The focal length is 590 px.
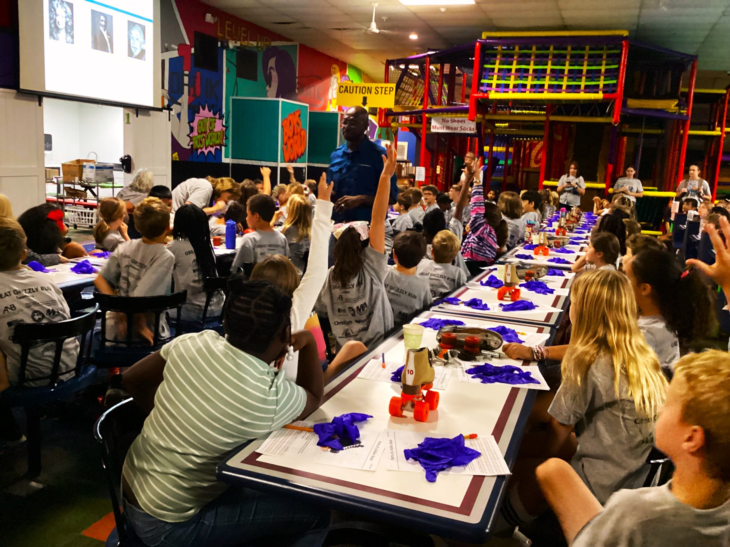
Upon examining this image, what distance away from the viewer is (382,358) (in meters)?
2.50

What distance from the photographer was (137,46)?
8.44 m

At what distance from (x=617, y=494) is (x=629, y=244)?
287cm

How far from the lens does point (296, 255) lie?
536 cm

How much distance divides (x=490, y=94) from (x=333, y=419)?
10952 millimetres

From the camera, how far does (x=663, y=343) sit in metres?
2.64

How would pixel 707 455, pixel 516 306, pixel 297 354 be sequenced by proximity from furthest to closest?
pixel 516 306 → pixel 297 354 → pixel 707 455

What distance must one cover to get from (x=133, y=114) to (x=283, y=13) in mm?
4153

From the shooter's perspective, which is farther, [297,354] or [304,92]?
[304,92]

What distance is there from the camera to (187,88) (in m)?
10.6

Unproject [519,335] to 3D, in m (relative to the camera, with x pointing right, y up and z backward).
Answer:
(0.76, -0.31, -2.91)

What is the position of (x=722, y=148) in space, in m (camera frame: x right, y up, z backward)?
(10.14, 3.56, -16.61)

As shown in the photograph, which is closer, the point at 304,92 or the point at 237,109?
the point at 237,109

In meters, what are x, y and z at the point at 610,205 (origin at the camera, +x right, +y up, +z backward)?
(3.57, 0.99, -8.52)

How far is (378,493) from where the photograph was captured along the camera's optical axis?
1463 mm

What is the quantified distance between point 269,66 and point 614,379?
495 inches

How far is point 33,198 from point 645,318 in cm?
737

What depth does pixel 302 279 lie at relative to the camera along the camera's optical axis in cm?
254

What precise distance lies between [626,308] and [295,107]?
11452mm

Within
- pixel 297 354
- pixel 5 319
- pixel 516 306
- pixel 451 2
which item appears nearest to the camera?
pixel 297 354

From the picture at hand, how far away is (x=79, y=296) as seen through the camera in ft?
14.5

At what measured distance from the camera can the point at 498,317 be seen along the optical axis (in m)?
3.28
